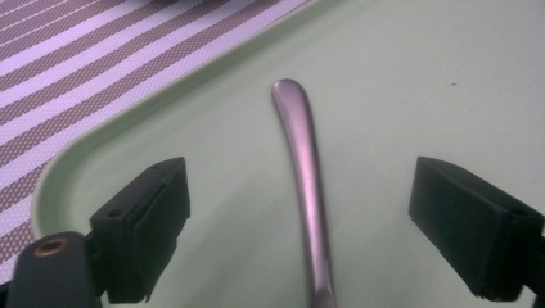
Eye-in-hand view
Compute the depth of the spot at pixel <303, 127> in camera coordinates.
Looks like 5.8 inches.
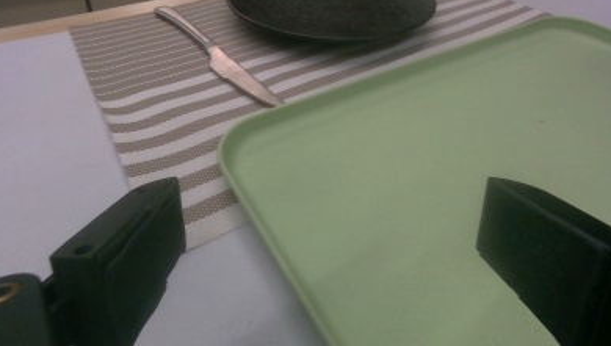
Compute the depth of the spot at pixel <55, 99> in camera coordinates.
Looks like 9.7 inches.
